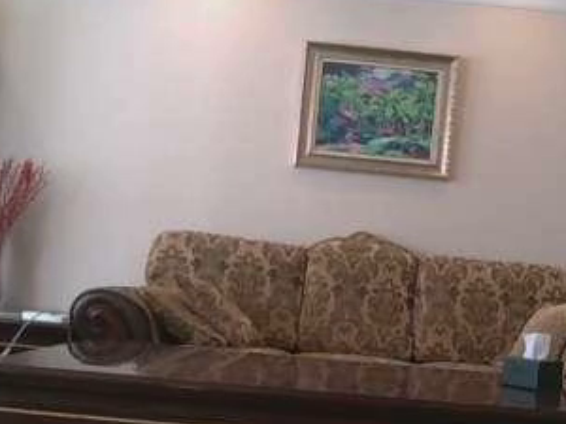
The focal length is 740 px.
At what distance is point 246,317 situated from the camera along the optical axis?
314.7 cm

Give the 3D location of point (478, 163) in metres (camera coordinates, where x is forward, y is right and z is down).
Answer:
(3.760, 1.004, -0.251)

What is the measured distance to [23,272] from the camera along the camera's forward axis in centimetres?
386.2

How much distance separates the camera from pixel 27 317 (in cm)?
299.7

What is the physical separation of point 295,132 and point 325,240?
0.602 meters

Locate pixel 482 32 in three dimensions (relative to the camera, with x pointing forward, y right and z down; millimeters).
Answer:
(3831, 1030, -923)

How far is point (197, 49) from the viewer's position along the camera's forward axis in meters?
3.922

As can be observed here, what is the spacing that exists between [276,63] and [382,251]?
1.134 metres

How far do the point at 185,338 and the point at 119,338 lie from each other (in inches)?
9.86

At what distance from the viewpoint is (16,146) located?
393.3 cm

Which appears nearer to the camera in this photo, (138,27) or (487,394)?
(487,394)

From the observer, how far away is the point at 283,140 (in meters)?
3.845

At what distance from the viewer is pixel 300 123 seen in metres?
3.842

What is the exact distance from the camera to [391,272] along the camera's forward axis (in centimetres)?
346.0

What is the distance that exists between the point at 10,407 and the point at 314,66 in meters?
2.604

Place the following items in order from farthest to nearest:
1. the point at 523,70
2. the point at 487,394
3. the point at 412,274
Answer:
1. the point at 523,70
2. the point at 412,274
3. the point at 487,394

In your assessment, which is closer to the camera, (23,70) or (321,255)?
(321,255)

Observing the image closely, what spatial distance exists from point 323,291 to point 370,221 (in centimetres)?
52.9

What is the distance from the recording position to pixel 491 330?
10.850 feet

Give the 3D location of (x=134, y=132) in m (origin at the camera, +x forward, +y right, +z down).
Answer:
(3.900, -0.744, -0.395)

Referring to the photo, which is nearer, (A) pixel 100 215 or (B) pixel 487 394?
(B) pixel 487 394

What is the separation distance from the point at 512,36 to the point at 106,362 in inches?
112.53

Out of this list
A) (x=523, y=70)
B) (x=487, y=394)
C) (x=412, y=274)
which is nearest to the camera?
(x=487, y=394)
